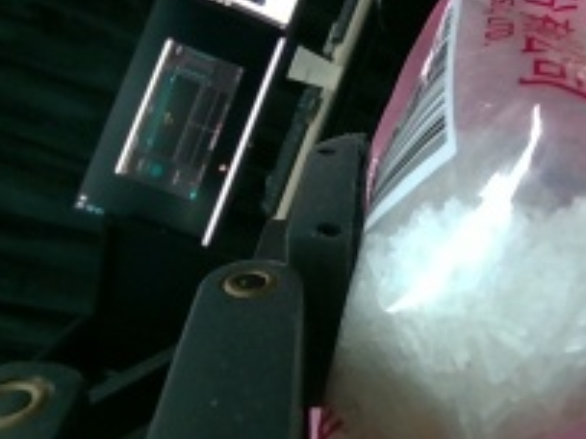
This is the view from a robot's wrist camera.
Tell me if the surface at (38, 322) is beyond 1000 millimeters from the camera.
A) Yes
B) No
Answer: A)
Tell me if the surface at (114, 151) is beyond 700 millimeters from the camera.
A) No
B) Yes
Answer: B)
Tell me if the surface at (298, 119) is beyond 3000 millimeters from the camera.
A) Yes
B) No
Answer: B)
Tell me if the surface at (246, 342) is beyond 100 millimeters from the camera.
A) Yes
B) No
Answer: B)
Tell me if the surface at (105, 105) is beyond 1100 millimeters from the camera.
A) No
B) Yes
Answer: B)
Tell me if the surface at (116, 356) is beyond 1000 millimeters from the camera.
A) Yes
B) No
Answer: A)
